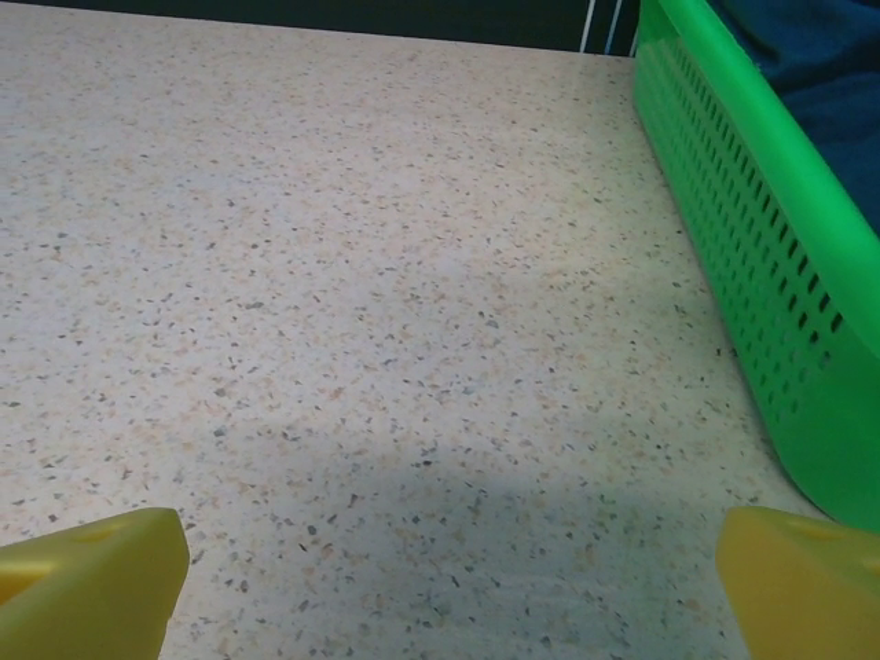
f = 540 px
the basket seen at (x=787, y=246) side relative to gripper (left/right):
right
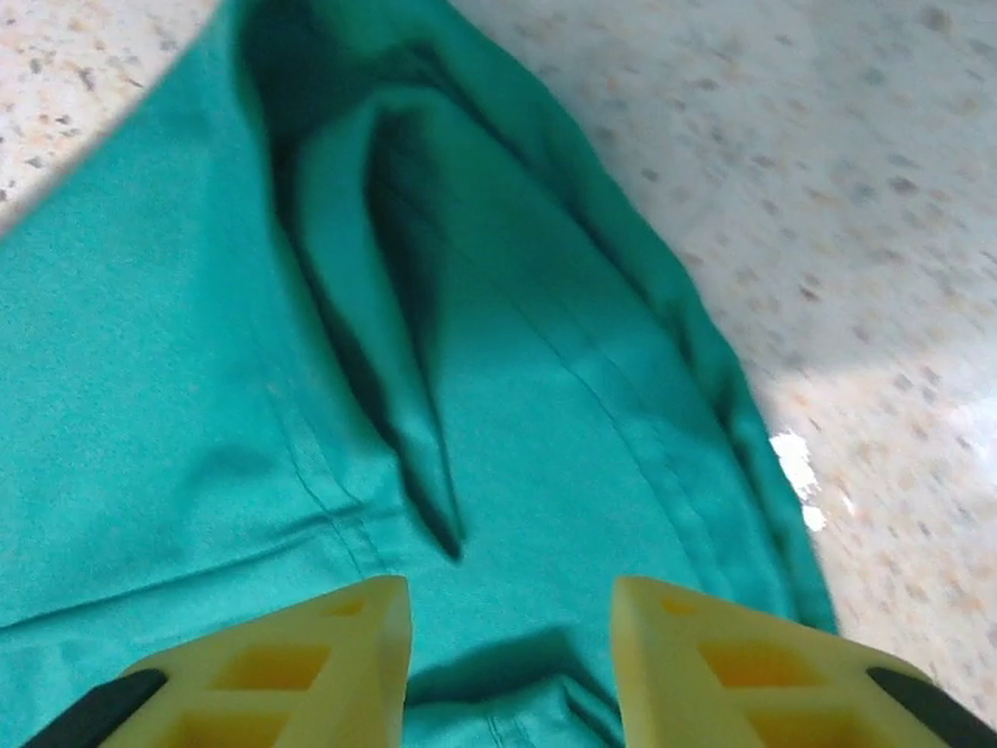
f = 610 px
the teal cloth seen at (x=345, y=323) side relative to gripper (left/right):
left
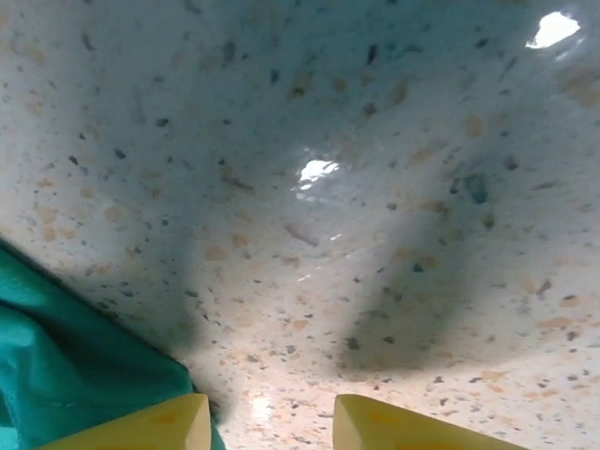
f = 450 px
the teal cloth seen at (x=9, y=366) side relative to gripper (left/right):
left
